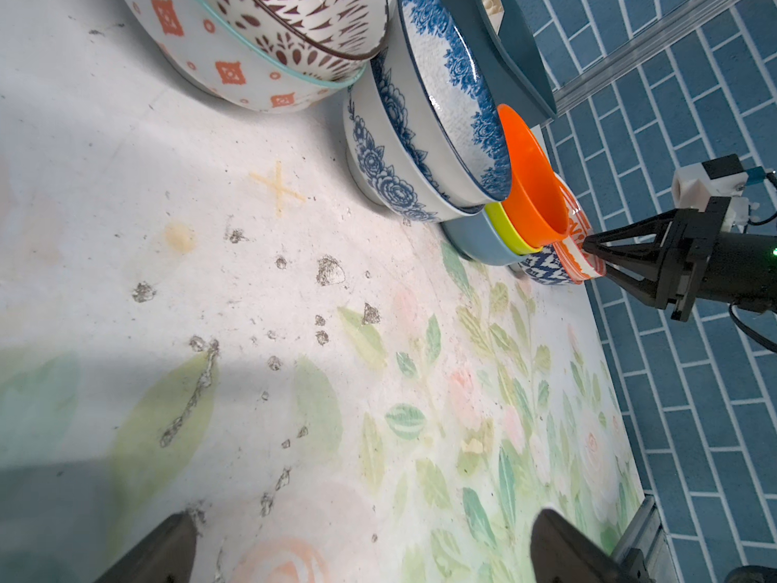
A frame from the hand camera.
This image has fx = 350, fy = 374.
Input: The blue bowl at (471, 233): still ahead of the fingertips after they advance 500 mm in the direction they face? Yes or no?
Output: no
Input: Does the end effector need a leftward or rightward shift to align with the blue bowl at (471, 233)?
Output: right
